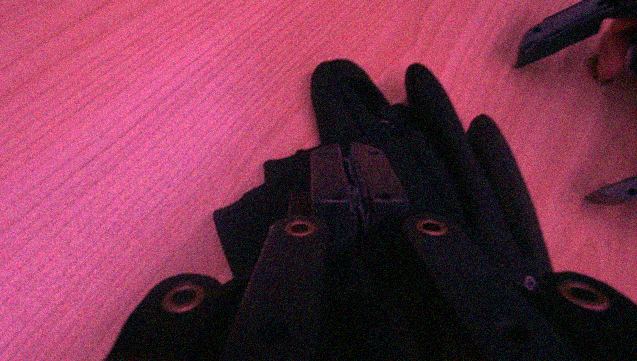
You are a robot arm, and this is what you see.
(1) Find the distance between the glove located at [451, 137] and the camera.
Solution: 14.2cm.
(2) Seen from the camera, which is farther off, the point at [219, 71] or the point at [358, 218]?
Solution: The point at [219, 71].
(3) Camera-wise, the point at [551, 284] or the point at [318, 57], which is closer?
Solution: The point at [551, 284].
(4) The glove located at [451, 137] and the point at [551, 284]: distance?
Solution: 9.1cm.
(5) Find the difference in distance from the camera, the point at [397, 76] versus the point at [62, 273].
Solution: 6.5cm.
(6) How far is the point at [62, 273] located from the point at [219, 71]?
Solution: 9.0cm.
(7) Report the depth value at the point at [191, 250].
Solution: 11.5cm.
